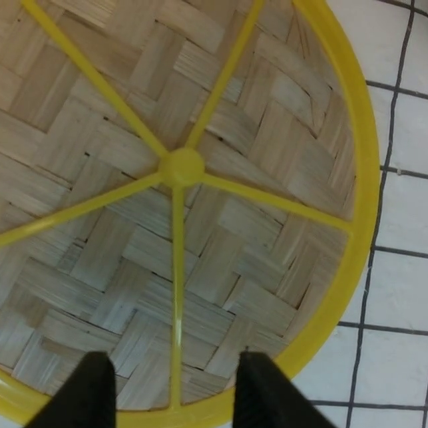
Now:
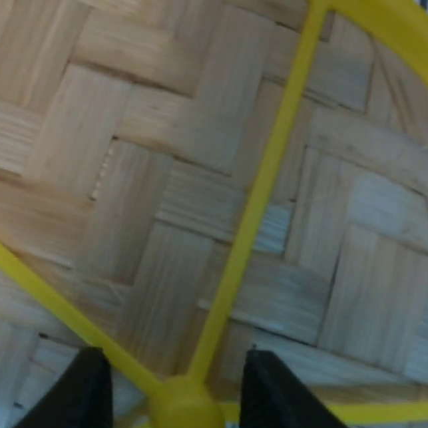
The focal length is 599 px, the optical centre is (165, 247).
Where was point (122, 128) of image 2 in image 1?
[160, 16]
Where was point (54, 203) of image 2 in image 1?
[120, 48]
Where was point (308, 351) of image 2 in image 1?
[242, 159]
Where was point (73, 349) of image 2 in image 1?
[122, 129]
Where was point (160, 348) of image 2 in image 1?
[168, 136]
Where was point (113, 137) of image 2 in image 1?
[155, 20]
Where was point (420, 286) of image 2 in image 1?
[302, 144]
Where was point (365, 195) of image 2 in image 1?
[281, 86]
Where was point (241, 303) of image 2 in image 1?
[213, 122]
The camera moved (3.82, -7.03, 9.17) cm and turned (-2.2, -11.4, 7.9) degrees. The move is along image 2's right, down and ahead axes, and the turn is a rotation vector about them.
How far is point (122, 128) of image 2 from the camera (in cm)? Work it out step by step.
In image 1: (160, 16)
Lens distortion: small
With the camera's turn undone = (160, 16) rotated by (2.2, 11.4, -7.9) degrees = (246, -19)
Disparity in y = -19 - 128 = -147 px
Pixels from centre = -19 - 247 = -266 px
Depth = (focal length * move down - pixels from centre * move ahead) / disparity = (599 * (-7.03) - (-266) * 9.17) / (-147) = (-4210.97 - (-2439.22)) / (-147) = -1771.75 / (-147) = 12.1 cm
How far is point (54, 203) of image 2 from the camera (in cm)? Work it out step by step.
In image 1: (120, 48)
Lens distortion: small
With the camera's turn undone = (120, 48) rotated by (2.2, 11.4, -7.9) degrees = (210, 22)
Disparity in y = 22 - 203 = -181 px
Pixels from centre = 22 - 247 = -225 px
Depth = (focal length * move down - pixels from centre * move ahead) / disparity = (599 * (-7.03) - (-225) * 9.17) / (-181) = (-4210.97 - (-2063.25)) / (-181) = -2147.72 / (-181) = 11.9 cm
